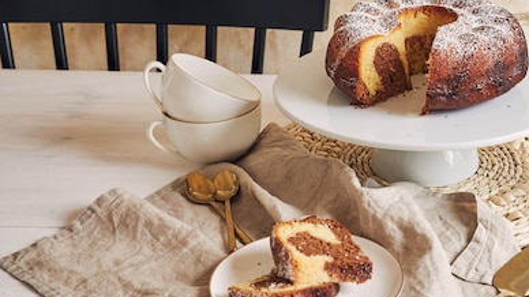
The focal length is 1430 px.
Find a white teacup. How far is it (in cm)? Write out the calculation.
Location: (201, 90)
Opposite edges: (143, 76), (259, 102)
Size in pixels = sqrt((259 - 143)^2 + (102 - 76)^2) = 119 px
True size ≈ 12.6 cm
Depth = focal length * true size / size in pixels = 1430 * 12.6 / 119 = 151.4 cm
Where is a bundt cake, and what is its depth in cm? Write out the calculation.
Location: (427, 47)
Opposite edges: (326, 51), (526, 49)
Size in pixels = sqrt((526 - 326)^2 + (51 - 49)^2) = 200 px
True size ≈ 21.7 cm
Depth = focal length * true size / size in pixels = 1430 * 21.7 / 200 = 155.2 cm
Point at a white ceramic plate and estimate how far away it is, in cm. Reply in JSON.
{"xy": [406, 109], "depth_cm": 153.3}
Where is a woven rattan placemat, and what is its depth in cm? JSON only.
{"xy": [506, 177], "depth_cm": 152.9}
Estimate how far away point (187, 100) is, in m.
1.510
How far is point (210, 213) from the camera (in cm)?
144.7
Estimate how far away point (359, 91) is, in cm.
152.0
